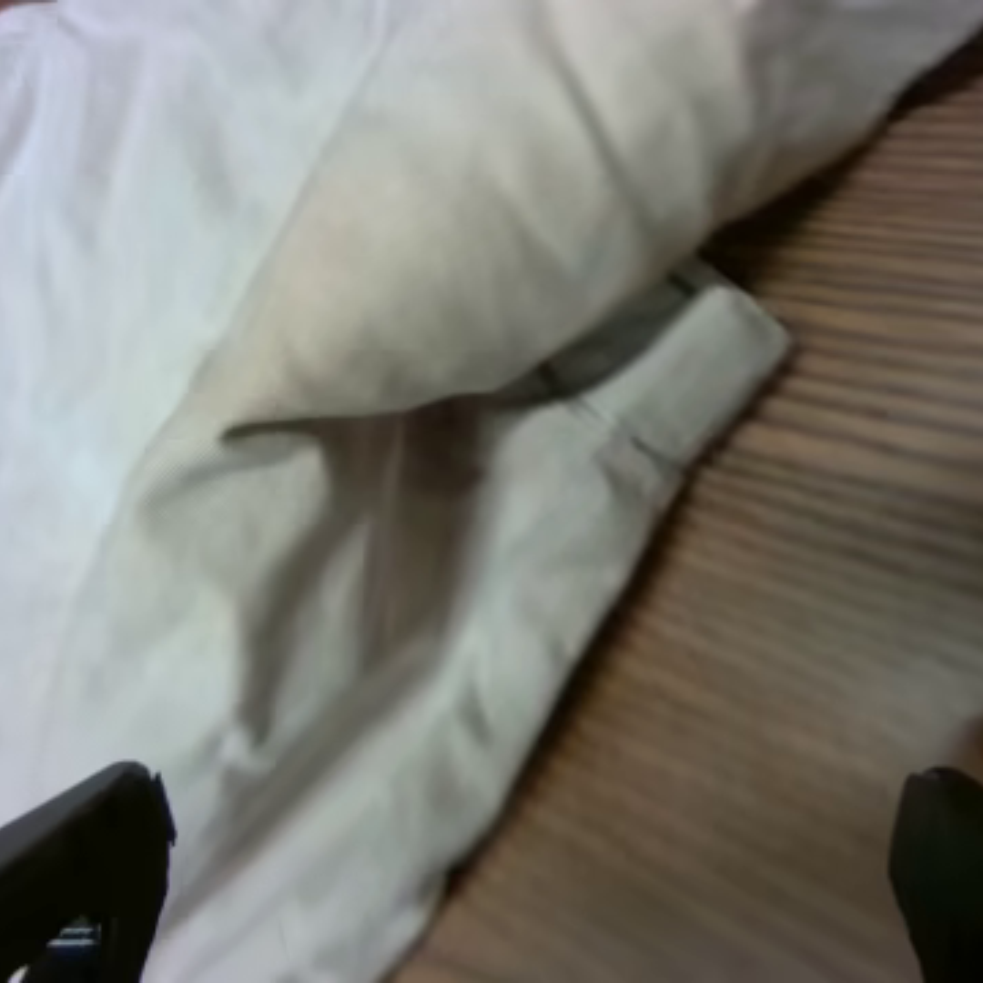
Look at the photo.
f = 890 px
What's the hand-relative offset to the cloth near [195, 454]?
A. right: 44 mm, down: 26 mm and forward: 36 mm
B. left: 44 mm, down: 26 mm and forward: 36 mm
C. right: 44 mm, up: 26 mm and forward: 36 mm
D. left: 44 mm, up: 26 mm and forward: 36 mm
D
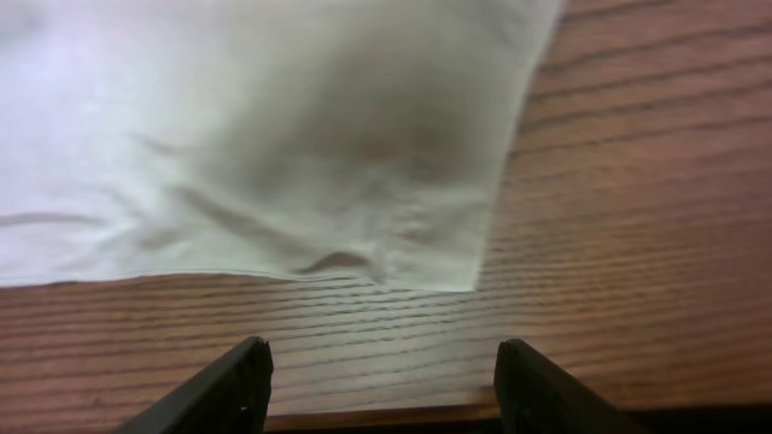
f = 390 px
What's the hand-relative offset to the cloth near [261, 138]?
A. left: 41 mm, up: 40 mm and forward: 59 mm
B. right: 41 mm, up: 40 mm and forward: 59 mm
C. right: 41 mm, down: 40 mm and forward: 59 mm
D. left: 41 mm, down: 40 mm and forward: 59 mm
A
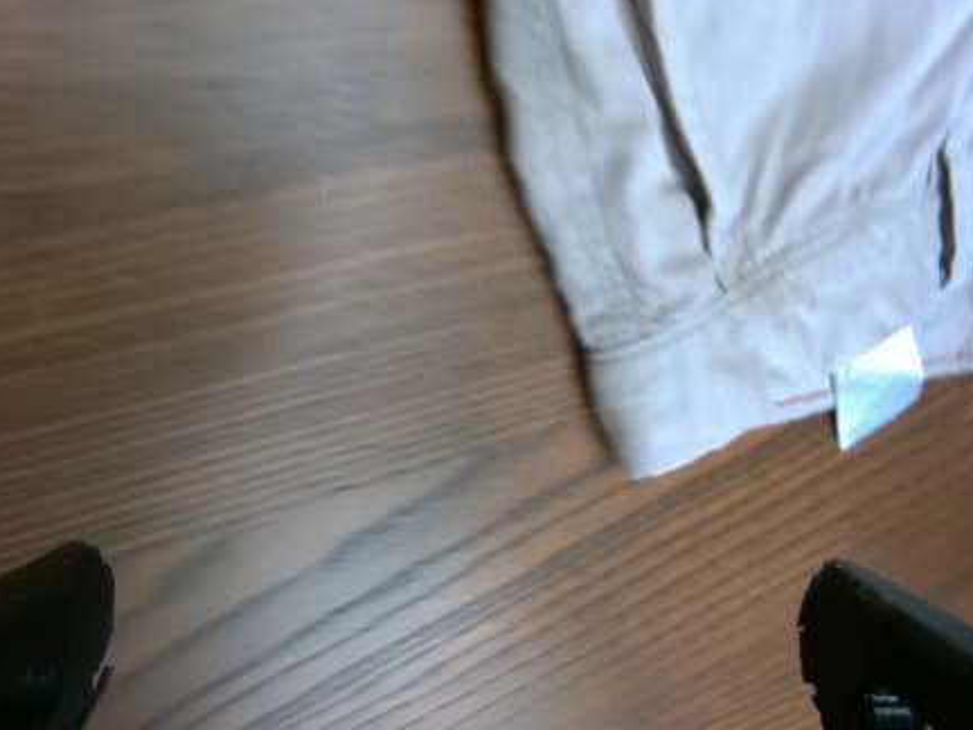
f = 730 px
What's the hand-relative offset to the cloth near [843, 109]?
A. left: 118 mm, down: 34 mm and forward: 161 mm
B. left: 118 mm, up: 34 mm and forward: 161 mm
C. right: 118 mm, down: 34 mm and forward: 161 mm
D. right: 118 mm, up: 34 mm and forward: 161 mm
D
